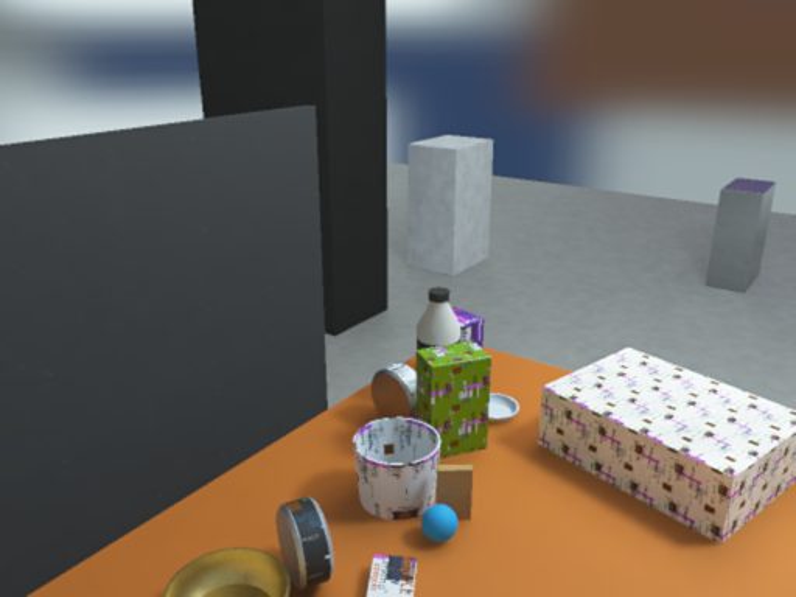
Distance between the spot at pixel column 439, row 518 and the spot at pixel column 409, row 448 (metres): 0.134 metres
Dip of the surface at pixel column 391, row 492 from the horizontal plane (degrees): 85°
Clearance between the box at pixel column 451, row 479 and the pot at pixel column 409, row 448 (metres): 0.007 metres
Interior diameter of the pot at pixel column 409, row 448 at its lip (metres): 0.097 metres
